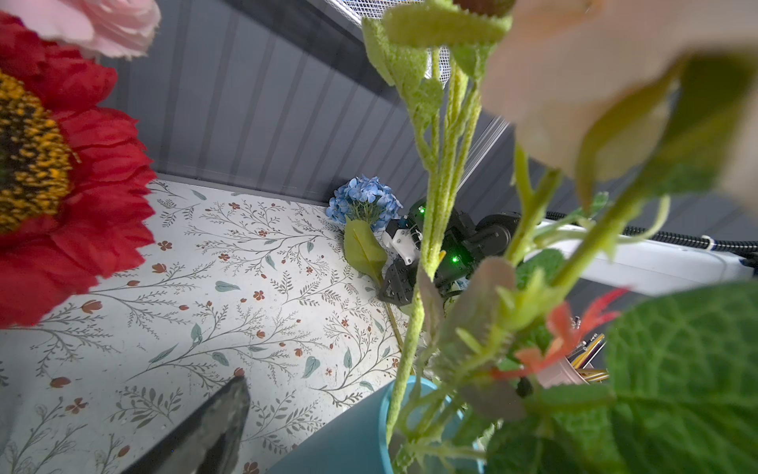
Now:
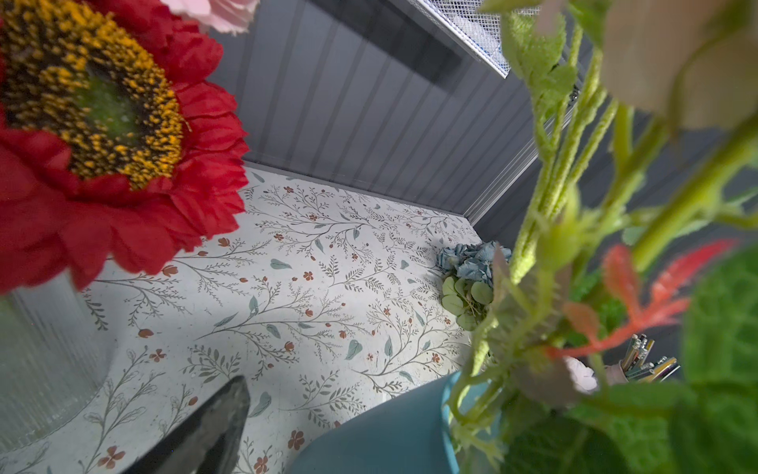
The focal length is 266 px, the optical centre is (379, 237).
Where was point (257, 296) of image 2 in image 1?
[200, 324]
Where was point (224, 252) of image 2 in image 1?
[159, 280]
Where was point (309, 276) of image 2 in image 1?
[260, 296]
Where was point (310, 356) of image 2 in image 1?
[263, 380]
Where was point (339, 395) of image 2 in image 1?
[296, 416]
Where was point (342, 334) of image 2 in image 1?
[298, 352]
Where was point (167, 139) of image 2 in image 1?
[47, 173]
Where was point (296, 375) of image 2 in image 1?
hidden
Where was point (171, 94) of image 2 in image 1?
[50, 123]
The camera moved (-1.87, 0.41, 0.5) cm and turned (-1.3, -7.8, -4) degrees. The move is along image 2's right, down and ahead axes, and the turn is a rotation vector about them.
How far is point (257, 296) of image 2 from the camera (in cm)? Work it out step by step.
Same point in image 1: (200, 324)
Lens distortion: small
Corrected for the turn = (200, 324) rotated by (1.3, 7.8, 4) degrees = (245, 301)
Disparity in x = 245 − 257 = -12 px
Pixels from centre = 245 − 379 = -134 px
Depth = (focal length × move right − pixels from centre × move ahead) / disparity = (266 × (-1.87) − (-134) × 0.5) / (-12) = (-497.42 − (-67)) / (-12) = -430.42 / (-12) = 35.9 cm
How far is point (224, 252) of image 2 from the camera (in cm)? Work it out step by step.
Same point in image 1: (159, 280)
Lens distortion: small
Corrected for the turn = (159, 280) rotated by (1.3, 7.8, 4) degrees = (213, 257)
Disparity in x = 213 − 224 = -11 px
Pixels from centre = 213 − 379 = -166 px
Depth = (focal length × move right − pixels from centre × move ahead) / disparity = (266 × (-1.87) − (-166) × 0.5) / (-11) = (-497.42 − (-83)) / (-11) = -414.42 / (-11) = 37.7 cm
